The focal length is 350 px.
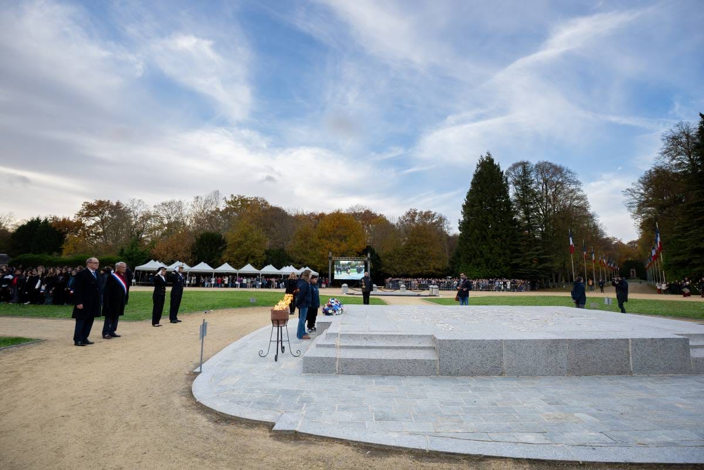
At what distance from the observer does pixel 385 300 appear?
80.7 feet

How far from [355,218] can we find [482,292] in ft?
94.9

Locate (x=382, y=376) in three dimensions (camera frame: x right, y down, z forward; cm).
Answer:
(54, 246, 601)

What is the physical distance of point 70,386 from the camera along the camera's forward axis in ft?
17.7

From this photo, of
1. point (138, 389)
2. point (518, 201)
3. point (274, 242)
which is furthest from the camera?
point (274, 242)

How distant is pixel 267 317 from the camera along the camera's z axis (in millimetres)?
14398

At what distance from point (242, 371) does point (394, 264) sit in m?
44.6

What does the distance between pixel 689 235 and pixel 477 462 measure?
38364 millimetres

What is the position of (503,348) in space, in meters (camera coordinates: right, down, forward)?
(2.68, 2.01, 6.11)

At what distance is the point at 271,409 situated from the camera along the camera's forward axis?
4.42 m

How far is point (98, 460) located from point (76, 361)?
4.83 metres

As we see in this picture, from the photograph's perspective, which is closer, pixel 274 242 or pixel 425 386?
pixel 425 386

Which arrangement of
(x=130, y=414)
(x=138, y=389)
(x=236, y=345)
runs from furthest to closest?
(x=236, y=345)
(x=138, y=389)
(x=130, y=414)

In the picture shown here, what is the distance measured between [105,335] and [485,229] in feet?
147

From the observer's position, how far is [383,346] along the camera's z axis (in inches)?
259

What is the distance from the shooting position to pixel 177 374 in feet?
20.3

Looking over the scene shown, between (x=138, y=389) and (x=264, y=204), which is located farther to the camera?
(x=264, y=204)

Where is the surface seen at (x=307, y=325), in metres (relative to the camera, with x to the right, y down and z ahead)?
(-1.31, 2.66, 10.21)

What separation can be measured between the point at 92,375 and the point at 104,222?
5159 cm

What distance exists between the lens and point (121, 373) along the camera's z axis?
6133 millimetres

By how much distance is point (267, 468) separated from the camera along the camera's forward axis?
314 cm

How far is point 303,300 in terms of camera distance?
8.30 m

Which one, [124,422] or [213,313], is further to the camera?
[213,313]
